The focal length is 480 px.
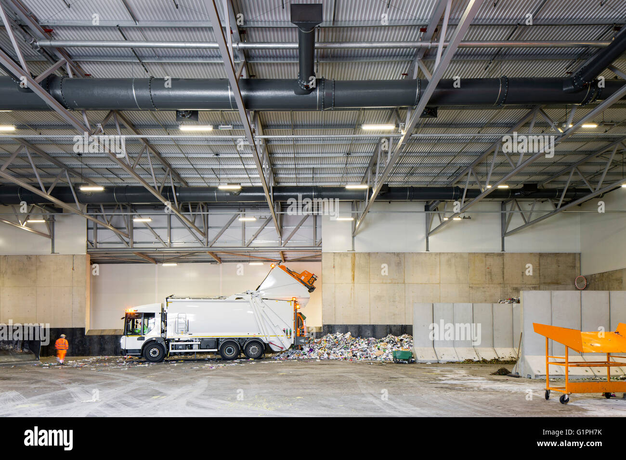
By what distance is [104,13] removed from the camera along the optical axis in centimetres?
1039

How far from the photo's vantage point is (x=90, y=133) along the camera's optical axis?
45.0 ft

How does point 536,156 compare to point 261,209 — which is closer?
point 536,156

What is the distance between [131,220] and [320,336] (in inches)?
482

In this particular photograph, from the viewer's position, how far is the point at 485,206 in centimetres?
2605

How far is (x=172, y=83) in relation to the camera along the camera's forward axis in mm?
11391

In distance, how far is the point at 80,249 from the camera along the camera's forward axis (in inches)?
1025

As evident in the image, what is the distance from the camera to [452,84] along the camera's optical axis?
11.8 m

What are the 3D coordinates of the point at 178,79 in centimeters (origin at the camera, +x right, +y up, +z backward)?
(-323, 363, -1151)

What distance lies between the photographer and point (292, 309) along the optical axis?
2166cm

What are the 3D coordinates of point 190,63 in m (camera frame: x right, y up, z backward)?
(-3.18, 4.31, -12.38)

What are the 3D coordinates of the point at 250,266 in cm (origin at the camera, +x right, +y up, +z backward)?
(-408, -241, -3122)

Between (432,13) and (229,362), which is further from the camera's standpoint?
(229,362)

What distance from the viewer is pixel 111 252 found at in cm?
2670

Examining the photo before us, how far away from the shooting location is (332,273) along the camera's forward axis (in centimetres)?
2564

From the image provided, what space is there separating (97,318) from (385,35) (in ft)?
87.2

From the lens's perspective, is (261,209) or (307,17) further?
(261,209)

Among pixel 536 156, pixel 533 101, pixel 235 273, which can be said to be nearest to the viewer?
pixel 533 101

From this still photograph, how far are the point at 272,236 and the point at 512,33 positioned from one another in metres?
17.7

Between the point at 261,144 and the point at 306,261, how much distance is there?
46.9 feet

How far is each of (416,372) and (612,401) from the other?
7.44 metres

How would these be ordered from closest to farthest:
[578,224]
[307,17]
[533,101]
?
[307,17]
[533,101]
[578,224]

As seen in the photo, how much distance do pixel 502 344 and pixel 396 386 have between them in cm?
913
